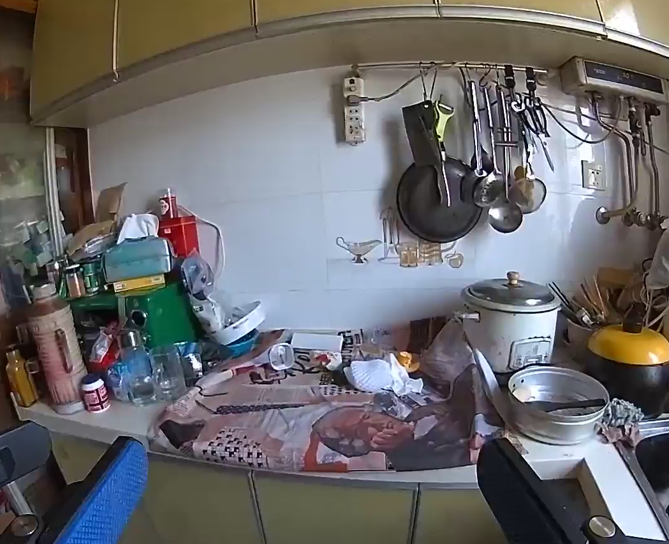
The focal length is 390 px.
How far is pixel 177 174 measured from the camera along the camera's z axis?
3.874ft

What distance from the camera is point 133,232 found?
1035 mm

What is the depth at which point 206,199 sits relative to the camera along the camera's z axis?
118.1cm

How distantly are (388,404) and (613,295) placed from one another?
2.617ft

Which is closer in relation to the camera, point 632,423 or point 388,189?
point 632,423

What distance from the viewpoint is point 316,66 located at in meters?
1.024

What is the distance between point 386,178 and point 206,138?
22.31 inches

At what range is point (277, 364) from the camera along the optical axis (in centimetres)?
105.3

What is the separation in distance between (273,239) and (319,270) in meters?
0.167

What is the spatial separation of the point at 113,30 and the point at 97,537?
46.55 inches

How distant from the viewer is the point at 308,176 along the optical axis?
1.121 metres

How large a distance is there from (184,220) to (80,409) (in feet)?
2.085

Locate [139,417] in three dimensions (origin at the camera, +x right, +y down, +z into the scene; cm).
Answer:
(-45.0, 32.5, 77.7)

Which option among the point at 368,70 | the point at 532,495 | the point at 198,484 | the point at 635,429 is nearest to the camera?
the point at 532,495

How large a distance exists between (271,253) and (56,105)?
84.5 centimetres

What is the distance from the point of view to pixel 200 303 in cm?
104.3

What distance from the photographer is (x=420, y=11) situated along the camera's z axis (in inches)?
27.44

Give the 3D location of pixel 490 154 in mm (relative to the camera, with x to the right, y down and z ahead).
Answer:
(412, -321, 951)

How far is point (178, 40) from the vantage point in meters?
0.793

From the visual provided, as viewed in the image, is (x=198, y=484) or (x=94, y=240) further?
(x=94, y=240)

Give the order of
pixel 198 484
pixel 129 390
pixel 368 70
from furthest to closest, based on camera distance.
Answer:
1. pixel 368 70
2. pixel 129 390
3. pixel 198 484

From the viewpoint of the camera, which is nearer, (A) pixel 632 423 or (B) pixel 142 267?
(A) pixel 632 423

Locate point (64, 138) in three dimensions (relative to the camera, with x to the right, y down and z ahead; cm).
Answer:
(-96.9, -53.8, 113.9)
